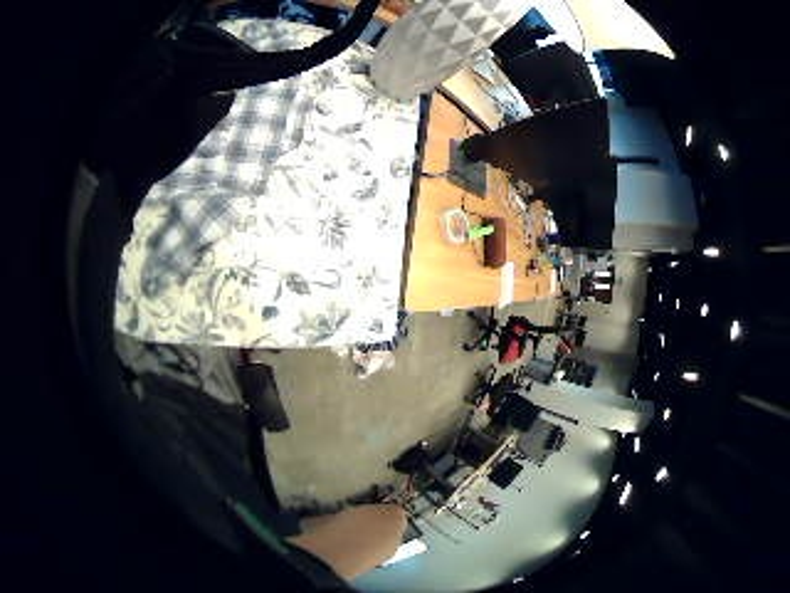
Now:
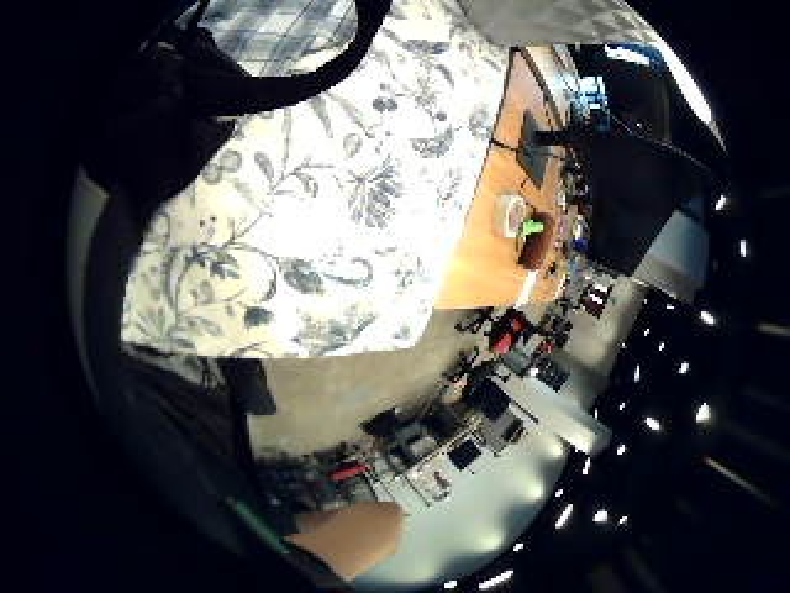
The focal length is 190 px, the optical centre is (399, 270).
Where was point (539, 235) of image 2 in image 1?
[491, 237]
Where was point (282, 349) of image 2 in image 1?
[287, 339]
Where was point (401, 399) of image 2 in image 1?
[426, 432]
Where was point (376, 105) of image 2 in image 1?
[325, 178]
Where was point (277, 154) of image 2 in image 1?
[275, 215]
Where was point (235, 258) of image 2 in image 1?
[256, 273]
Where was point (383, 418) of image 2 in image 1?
[412, 454]
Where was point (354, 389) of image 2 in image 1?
[373, 427]
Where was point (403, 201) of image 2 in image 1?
[352, 230]
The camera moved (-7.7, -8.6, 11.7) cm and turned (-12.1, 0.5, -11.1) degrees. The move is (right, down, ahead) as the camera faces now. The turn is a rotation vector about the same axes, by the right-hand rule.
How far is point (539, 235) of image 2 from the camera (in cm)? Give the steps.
In image 1: (491, 237)
Lens distortion: too large to triangulate
Depth: about 54.7 cm
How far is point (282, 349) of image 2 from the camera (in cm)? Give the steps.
In image 1: (287, 339)
Lens distortion: too large to triangulate
Depth: about 21.6 cm
